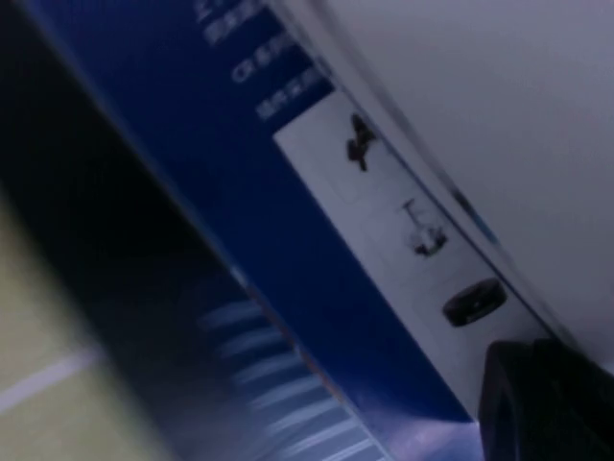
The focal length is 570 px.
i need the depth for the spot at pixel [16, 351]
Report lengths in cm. 9.8 cm
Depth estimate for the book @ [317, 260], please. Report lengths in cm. 10.5 cm
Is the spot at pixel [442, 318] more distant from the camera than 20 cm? nope
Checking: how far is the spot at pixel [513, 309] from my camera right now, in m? 0.110 m
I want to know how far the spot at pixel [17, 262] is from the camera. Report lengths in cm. 9.6 cm
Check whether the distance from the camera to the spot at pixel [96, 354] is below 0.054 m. nope
